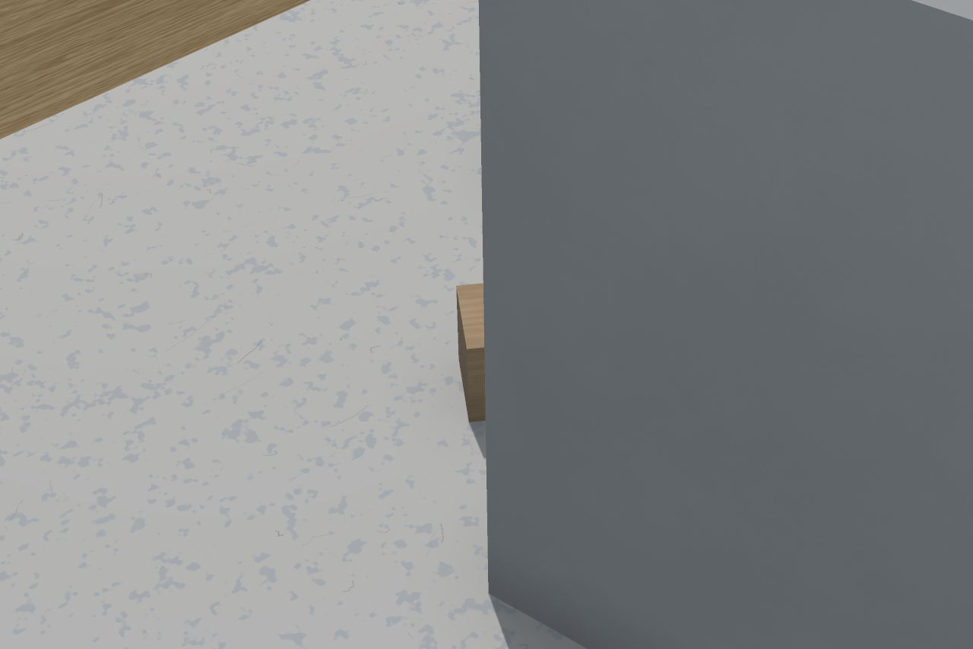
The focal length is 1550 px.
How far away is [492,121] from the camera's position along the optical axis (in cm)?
44.1

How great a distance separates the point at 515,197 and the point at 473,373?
0.666 ft

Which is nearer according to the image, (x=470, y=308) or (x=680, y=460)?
(x=680, y=460)

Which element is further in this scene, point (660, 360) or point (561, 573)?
point (561, 573)

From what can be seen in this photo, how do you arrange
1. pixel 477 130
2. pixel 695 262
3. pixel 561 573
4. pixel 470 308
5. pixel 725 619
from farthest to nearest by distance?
pixel 477 130 > pixel 470 308 > pixel 561 573 > pixel 725 619 > pixel 695 262

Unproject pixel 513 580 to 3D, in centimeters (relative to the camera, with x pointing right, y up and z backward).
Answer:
(1.0, -9.8, -59.0)

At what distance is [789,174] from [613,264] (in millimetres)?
74

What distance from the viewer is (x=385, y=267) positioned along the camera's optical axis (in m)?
0.741

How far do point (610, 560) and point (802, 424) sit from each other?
0.404 feet

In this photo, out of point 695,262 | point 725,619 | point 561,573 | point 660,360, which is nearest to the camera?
point 695,262

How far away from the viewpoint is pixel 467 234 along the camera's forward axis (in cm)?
75.7

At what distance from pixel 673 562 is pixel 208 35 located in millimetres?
1871

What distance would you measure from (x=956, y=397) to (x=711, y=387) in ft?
0.255

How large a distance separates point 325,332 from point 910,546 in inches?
13.14

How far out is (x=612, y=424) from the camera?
494 mm

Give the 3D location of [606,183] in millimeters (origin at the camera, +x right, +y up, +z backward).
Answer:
(33, 39, -429)

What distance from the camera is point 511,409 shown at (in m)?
0.522

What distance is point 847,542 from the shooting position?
1.515ft

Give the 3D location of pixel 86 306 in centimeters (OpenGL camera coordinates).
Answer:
(-18.7, 0.8, -72.4)

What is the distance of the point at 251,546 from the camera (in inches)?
24.59

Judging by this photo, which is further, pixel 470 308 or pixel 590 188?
pixel 470 308

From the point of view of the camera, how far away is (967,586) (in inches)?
17.43

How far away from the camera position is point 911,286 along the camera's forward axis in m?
0.388
